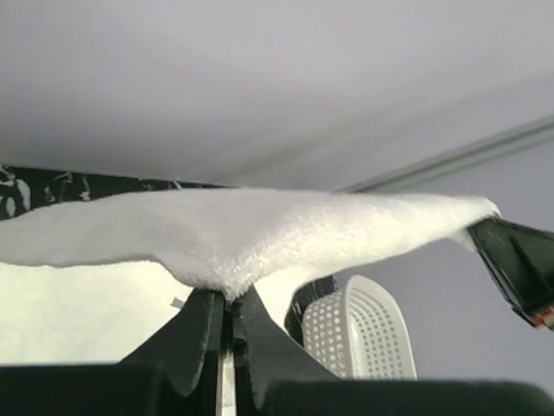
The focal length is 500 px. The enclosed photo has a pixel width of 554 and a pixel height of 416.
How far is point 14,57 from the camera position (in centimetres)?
25.2

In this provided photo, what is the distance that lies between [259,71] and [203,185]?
10.92 inches

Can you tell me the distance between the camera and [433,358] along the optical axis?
869mm

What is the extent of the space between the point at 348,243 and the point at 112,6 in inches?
6.26

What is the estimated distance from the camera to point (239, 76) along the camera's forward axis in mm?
355

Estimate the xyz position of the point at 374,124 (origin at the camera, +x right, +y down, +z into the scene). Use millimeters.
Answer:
(110, -95, 578)

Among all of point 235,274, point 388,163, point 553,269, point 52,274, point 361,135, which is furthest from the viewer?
point 388,163

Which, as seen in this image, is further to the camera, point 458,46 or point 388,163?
point 388,163

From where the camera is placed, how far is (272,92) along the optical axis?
1.320ft

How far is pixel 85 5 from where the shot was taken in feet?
0.753

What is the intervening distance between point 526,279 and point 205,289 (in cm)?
34.6

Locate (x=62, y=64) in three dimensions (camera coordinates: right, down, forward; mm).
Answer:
(-121, -81, 273)

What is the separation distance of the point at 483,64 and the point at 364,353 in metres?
0.529

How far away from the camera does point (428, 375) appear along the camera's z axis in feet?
2.861

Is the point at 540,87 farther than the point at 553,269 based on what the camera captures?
Yes

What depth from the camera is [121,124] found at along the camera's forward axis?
37.6cm

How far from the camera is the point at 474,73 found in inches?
19.67

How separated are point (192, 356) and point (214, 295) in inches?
1.51

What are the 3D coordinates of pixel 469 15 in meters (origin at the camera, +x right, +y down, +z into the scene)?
(0.135, -0.135, 0.363)

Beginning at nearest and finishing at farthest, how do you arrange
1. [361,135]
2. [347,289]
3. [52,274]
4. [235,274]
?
[235,274]
[52,274]
[361,135]
[347,289]

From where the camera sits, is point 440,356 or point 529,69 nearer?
point 529,69

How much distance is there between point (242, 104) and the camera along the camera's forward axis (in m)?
0.409

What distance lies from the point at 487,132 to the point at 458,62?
1.218ft
